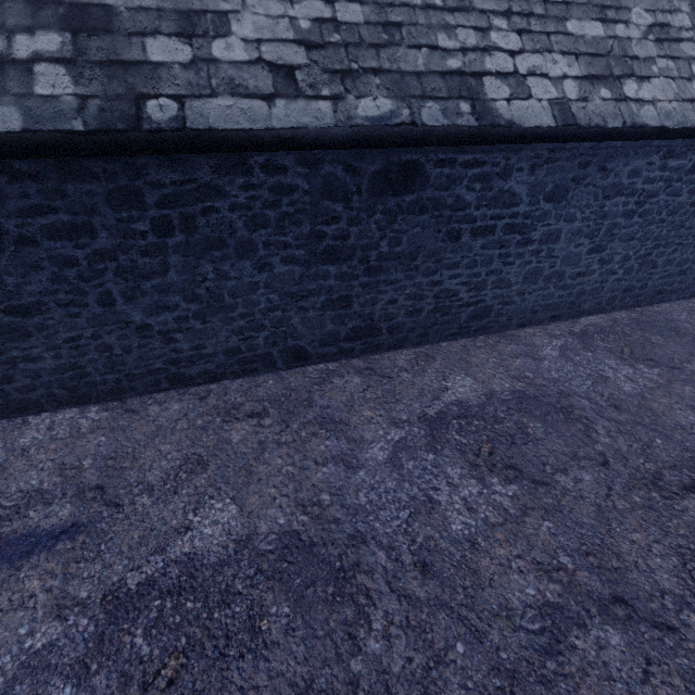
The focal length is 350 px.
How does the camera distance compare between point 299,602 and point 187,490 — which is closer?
point 299,602

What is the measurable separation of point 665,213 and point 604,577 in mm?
5280

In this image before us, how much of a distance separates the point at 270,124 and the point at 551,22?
12.1ft

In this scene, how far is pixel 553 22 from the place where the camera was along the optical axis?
4.06m

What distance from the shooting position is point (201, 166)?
10.5ft

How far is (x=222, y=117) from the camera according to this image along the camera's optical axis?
2.96 meters

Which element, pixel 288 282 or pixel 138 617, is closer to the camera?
pixel 138 617

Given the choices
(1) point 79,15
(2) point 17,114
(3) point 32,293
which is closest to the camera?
(2) point 17,114

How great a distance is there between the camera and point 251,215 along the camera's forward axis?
3574 mm

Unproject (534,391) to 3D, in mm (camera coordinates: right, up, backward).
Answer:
(2493, -585, -4625)

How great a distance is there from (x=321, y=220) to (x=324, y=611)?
3.61 meters

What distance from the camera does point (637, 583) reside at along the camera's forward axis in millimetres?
2852

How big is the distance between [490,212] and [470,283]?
989mm

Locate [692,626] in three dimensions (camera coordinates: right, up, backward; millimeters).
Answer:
(2610, -2109, -2631)

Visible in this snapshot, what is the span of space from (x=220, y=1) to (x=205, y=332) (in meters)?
3.21

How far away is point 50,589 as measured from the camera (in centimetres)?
276

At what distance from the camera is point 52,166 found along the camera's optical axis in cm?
291

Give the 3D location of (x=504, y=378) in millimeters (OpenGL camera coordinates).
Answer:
(2177, -429, -4820)

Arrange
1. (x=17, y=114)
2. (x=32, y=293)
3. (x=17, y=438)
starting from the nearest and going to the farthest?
(x=17, y=114)
(x=32, y=293)
(x=17, y=438)

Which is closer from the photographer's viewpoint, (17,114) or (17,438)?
(17,114)

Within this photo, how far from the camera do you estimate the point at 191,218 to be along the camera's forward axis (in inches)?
135

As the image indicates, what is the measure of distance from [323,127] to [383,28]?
4.68ft

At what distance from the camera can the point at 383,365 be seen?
501cm
